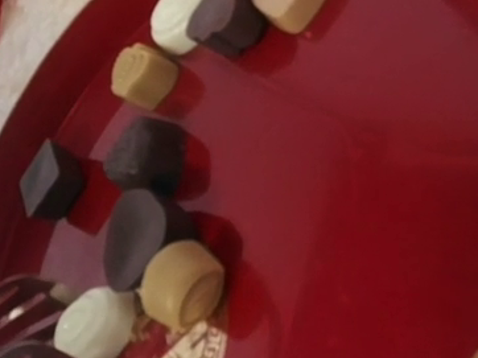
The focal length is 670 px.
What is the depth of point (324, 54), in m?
0.209
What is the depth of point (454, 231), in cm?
15.7
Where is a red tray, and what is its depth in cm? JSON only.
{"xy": [380, 192], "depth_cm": 17.6}
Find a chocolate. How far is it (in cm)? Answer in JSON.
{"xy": [52, 182], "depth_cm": 26.4}
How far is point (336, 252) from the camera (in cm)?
17.8
